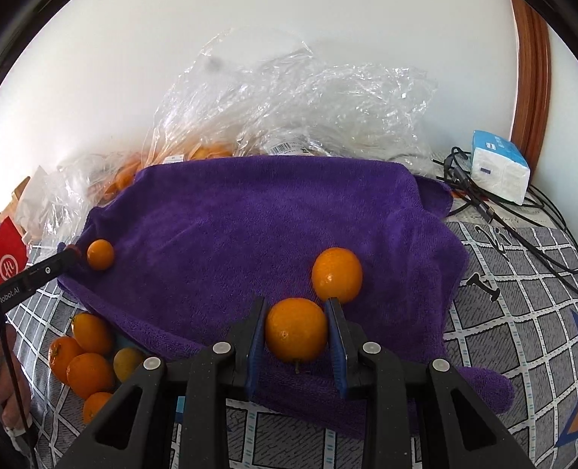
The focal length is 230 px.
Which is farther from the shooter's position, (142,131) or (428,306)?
(142,131)

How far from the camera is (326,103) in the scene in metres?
0.269

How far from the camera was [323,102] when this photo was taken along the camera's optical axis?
0.269m

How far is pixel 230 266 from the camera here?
174mm

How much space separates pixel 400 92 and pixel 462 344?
257 mm

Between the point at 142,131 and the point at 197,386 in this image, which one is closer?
the point at 197,386

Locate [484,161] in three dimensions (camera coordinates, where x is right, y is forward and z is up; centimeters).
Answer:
(24.7, 20.8, 9.7)

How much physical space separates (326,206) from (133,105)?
44.1 cm

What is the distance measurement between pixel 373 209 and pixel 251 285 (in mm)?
126

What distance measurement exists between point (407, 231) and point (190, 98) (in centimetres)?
35.1

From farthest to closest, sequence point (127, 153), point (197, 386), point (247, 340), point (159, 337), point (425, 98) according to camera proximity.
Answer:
point (127, 153) > point (425, 98) > point (159, 337) > point (247, 340) > point (197, 386)

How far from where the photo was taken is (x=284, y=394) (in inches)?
3.23

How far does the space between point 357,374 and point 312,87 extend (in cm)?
31.2

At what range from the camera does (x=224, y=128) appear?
12.46 inches

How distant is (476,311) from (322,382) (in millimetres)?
119

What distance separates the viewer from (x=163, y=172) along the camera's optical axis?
0.277m

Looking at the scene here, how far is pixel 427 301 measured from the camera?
0.335 ft

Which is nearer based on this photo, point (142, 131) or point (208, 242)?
point (208, 242)

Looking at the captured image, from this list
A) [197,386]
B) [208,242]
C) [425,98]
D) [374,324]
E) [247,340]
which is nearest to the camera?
[197,386]

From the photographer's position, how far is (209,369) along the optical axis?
0.062 m

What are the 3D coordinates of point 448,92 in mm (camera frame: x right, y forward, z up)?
(267, 270, 247)

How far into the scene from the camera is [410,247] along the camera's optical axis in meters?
0.139

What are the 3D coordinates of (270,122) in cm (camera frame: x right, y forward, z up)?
(-2.6, 28.7, 15.2)
